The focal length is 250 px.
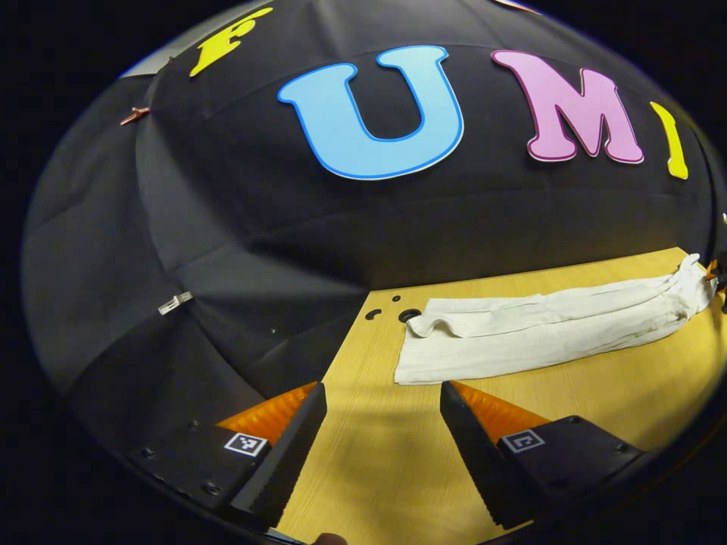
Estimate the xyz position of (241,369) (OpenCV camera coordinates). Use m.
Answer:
(-0.358, 0.312, 0.588)

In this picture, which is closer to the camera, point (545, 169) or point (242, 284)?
point (545, 169)

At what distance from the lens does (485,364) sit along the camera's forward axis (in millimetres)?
338

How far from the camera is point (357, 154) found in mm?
395

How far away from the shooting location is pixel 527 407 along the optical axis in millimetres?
230

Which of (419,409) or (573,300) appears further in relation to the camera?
(573,300)

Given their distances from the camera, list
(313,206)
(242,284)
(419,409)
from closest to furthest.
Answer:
(419,409) → (313,206) → (242,284)

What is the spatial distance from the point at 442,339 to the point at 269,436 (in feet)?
1.341

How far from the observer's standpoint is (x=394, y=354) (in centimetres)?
43.7

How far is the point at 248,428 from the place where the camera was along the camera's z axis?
0.080 meters

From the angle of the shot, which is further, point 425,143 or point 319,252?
point 319,252

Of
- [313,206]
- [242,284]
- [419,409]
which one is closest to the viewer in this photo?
[419,409]

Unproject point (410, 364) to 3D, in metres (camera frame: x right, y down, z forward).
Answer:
(0.082, 0.186, 0.397)

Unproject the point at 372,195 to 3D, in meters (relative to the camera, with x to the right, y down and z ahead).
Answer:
(0.015, -0.172, 0.456)

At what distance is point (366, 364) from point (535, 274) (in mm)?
484

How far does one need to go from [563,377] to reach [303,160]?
0.639m

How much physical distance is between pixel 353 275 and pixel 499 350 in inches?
15.60

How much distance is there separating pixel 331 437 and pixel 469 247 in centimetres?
50.3

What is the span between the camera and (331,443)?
276 mm

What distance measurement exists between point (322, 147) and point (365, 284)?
39.1 cm

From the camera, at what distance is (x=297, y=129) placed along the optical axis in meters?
0.388

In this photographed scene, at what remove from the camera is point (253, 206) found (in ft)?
1.688

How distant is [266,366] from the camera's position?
626 millimetres
